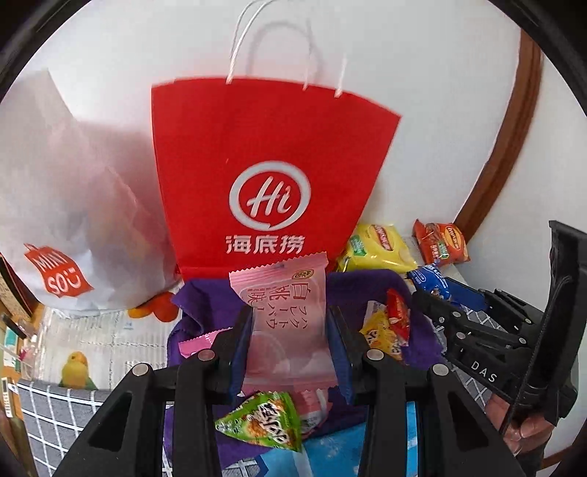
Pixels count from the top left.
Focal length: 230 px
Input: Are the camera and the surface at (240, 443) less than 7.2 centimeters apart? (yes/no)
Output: no
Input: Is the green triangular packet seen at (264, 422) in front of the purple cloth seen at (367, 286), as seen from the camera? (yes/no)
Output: yes
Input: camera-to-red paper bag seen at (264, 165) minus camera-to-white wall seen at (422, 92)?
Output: about -5.2 centimeters
